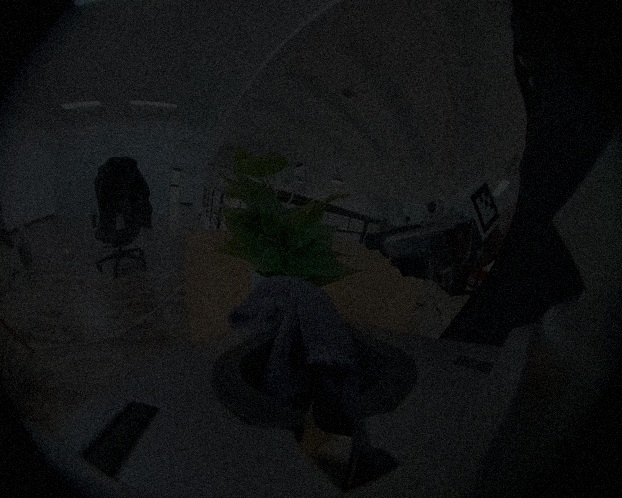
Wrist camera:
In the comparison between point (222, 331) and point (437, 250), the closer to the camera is point (437, 250).
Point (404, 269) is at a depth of 189 millimetres.
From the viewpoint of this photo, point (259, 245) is 213 millimetres away.
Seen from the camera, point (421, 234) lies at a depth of 133 millimetres.
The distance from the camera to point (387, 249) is 159 millimetres.
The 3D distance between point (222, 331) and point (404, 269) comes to 293 millimetres.
